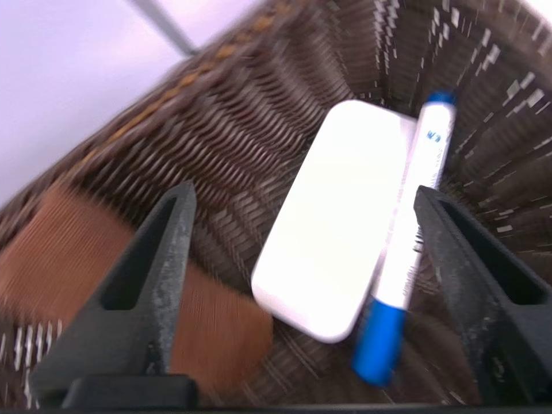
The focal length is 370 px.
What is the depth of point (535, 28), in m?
0.137
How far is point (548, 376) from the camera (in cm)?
6.1
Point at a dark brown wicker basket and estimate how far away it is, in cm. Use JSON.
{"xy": [544, 173], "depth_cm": 15.8}
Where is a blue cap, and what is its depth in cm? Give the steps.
Pixel: (378, 348)
Edges: (367, 382), (390, 306)
Span in pixels = √((390 − 367)² + (382 − 306)²) = 79 px
Real span ≈ 4.0 cm
Distance from the camera = focal length × real span / span in pixels = 370 × 4.0 / 79 = 18.7 cm
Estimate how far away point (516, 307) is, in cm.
7.3
